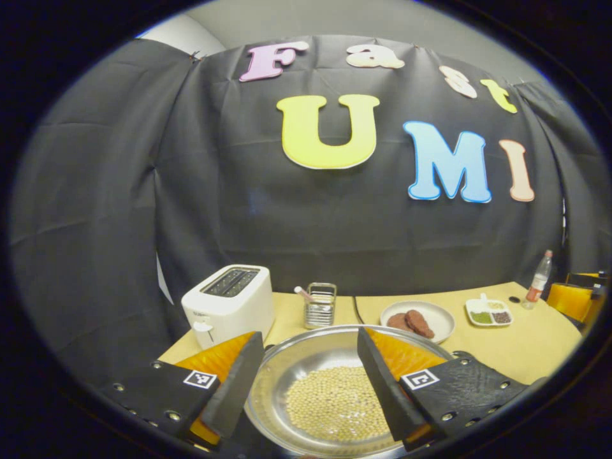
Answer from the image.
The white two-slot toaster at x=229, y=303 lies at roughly 309 mm from the camera.
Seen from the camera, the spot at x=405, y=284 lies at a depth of 646 mm.
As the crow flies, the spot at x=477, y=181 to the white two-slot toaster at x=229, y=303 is 889 mm.
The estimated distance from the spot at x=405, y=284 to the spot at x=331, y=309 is 341 mm.
